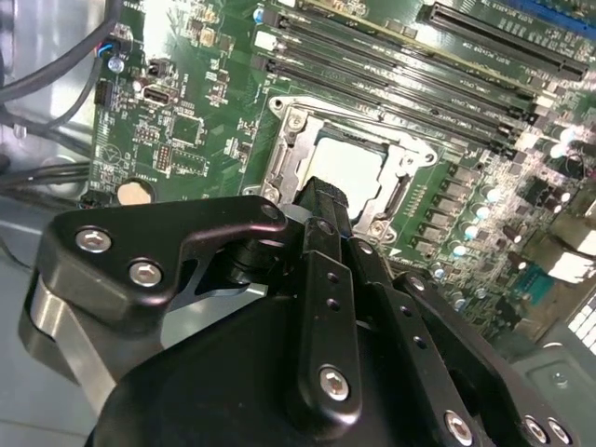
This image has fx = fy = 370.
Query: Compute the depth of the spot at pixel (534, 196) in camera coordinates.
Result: 8.9 in from the camera.
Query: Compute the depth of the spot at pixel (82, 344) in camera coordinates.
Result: 2.6 in from the camera.
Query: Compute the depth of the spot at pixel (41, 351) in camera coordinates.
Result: 3.1 in from the camera.
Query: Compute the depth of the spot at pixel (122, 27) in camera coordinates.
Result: 7.4 in from the camera.
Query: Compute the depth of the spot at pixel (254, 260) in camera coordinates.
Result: 4.4 in from the camera.
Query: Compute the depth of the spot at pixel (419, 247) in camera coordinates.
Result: 9.5 in from the camera.
